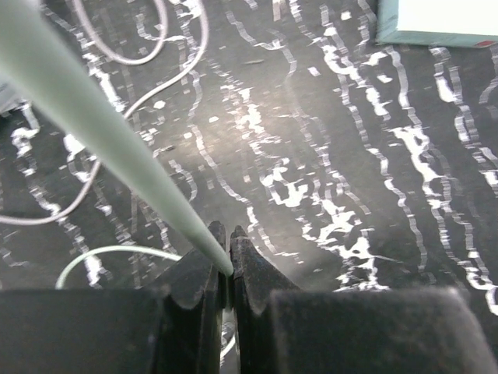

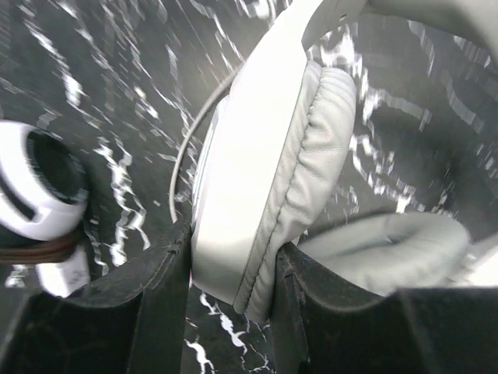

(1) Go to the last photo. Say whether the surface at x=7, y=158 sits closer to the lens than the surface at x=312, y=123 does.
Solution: no
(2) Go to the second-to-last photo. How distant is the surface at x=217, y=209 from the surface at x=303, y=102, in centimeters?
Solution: 12.6
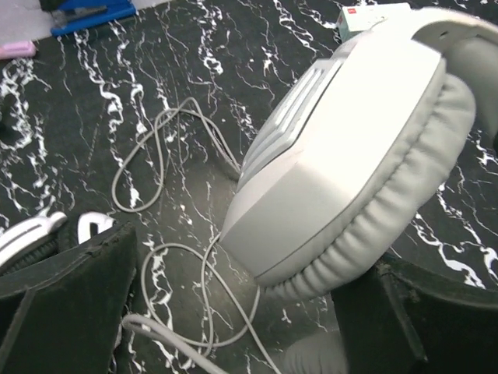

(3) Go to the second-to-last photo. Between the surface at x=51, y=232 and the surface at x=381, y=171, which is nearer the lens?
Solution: surface at x=51, y=232
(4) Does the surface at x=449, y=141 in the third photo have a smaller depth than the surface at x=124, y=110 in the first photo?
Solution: yes
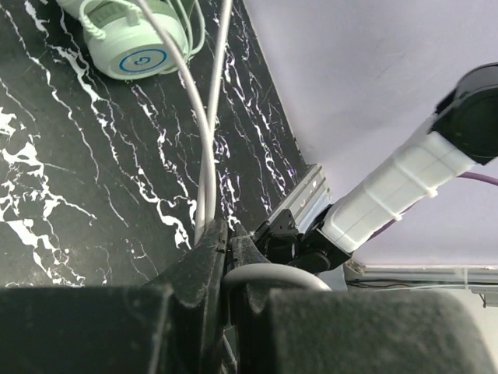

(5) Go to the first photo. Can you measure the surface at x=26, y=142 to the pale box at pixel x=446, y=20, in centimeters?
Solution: 37.4
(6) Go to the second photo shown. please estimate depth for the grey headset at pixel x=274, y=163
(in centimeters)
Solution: 10.9
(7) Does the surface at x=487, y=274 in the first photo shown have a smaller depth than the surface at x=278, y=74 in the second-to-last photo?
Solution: yes
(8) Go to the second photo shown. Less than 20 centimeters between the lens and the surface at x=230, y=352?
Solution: no
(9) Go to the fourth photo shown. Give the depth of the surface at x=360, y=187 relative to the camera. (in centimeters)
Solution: 42.9
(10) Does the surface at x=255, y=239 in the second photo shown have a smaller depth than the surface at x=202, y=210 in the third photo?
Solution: yes
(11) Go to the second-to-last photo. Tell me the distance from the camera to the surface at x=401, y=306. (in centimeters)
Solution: 8.2
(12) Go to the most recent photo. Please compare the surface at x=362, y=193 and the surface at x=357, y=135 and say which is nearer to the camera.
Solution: surface at x=362, y=193
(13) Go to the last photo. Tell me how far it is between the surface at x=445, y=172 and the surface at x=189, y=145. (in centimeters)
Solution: 30.9
